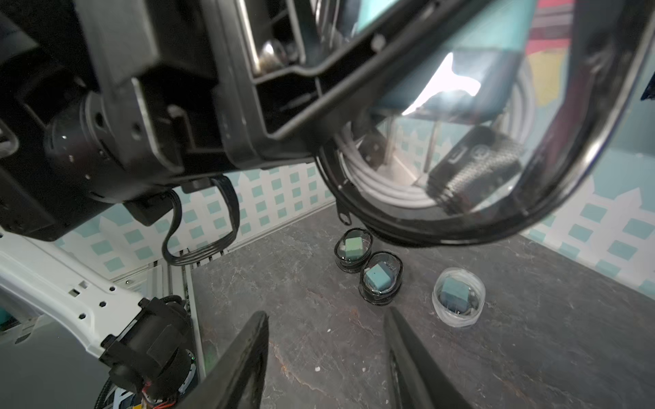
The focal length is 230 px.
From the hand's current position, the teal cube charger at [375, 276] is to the right.
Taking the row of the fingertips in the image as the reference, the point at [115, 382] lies below it.
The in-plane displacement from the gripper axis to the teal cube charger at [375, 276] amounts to 105 mm to the right and 250 mm down.
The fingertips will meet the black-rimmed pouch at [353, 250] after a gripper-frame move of 68 mm to the right, 241 mm down and 353 mm forward.
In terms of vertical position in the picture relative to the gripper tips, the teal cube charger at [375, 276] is further up.
